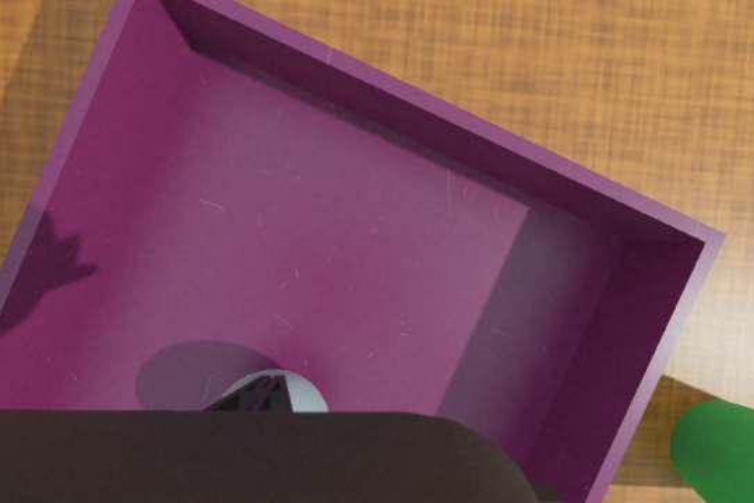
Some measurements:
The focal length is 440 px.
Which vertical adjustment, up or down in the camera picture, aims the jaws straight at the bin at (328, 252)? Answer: It's up.
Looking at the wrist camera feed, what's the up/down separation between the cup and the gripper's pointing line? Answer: About 0.057 m down.
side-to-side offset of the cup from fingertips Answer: Close to 0.202 m to the right.
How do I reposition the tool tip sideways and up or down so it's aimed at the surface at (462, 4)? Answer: Jog 0.079 m to the right and 0.163 m up.
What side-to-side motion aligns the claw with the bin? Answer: 0.007 m to the right, more or less.
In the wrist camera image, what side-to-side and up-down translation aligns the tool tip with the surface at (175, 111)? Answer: Move the gripper 0.071 m to the left and 0.105 m up.
